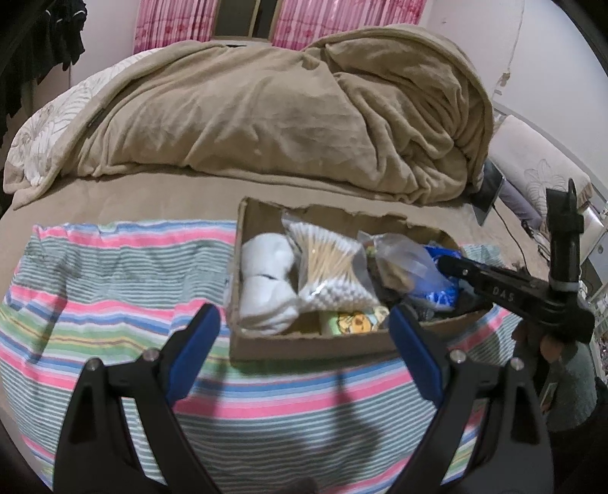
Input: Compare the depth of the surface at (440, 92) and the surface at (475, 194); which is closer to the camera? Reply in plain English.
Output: Should be the surface at (440, 92).
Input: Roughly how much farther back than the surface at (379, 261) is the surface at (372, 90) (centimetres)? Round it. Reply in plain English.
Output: 19cm more distance.
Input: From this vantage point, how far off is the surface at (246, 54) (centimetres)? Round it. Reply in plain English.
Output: Looks like 41cm.
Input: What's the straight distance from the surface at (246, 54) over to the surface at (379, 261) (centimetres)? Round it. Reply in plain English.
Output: Roughly 57cm.
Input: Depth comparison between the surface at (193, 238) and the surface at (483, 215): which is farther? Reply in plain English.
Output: The surface at (483, 215) is the more distant one.
